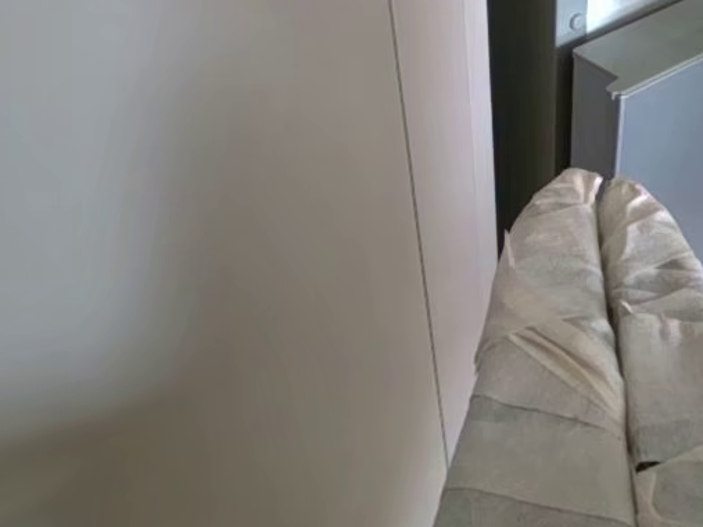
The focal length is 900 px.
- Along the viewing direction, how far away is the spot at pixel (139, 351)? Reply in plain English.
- That's 0.555 metres.
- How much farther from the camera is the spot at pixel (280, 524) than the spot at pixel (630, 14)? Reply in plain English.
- 0.162 metres.
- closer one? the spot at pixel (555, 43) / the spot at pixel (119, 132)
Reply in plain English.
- The spot at pixel (119, 132) is closest.
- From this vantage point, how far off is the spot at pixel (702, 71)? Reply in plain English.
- Somewhere near 0.553 metres.
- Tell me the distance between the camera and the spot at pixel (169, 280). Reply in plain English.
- It's roughly 0.536 metres from the lens.
